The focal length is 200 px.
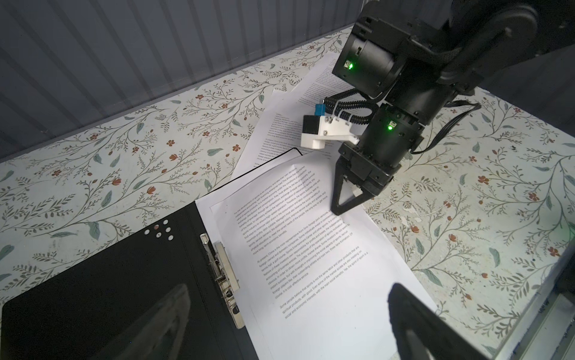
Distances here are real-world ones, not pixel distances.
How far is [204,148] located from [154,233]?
6.87 inches

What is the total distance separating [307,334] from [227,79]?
556mm

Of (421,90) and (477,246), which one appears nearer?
(421,90)

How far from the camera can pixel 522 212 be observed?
0.341 m

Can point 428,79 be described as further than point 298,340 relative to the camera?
No

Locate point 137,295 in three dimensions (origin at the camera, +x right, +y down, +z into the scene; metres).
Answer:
(-0.210, 0.152, 0.283)

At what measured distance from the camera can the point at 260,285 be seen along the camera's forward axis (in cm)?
28.5

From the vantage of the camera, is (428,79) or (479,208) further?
(479,208)

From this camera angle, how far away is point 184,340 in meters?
0.256

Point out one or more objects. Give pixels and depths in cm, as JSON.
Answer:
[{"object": "clip", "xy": [224, 274], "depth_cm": 28.4}]

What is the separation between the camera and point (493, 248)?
12.27 inches

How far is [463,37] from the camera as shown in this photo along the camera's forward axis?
6.55 inches

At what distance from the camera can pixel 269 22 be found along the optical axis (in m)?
0.572

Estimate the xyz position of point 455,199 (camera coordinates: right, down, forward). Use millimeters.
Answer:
(297, 32, 356)

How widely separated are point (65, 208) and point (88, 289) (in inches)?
6.36

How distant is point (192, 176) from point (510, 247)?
0.544 m

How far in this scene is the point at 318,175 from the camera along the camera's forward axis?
1.219ft

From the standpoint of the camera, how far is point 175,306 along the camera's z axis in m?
0.083
